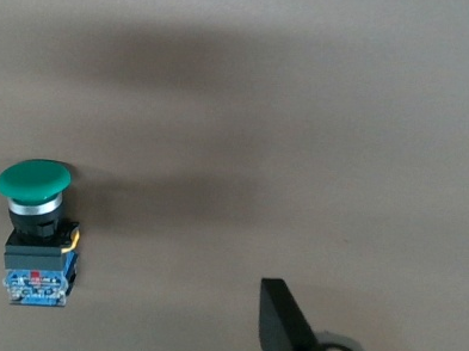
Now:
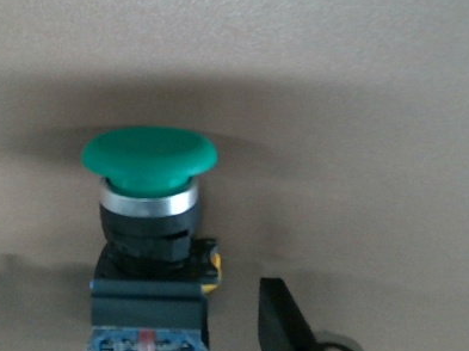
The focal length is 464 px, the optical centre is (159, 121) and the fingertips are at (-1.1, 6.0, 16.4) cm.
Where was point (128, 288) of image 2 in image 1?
[23, 250]
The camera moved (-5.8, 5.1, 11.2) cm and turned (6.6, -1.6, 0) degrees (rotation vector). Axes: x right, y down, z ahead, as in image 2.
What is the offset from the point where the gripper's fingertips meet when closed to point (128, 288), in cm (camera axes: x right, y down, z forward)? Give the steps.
In image 1: (23, 250)
Lens distortion: small
Corrected for the turn = (23, 250) rotated by (-6.6, 1.6, 0) degrees = (32, 308)
Shift in x = 32 − 128 = -96 px
Pixels from centre = 32 − 159 = -127 px
Depth = (focal length × move right − pixels from centre × move ahead) / shift = (464 × (-5.8) − (-127) × 11.2) / (-96) = (-2691.2 − (-1422.4)) / (-96) = -1268.8 / (-96) = 13.2 cm
Right of the camera = (x − centre x) × depth / focal length = (128 − 159) × 13.2 / 464 = -0.9 cm
Down from the camera = (y − centre y) × depth / focal length = (288 − 121) × 13.2 / 464 = 4.8 cm
From the fingertips = (right, down, depth) − fingertips = (-0.9, 4.8, 13.2) − (-1.1, 6.0, 16.4) = (0.2, -1.2, -3.2) cm
Is that point where the fingertips would close? maybe
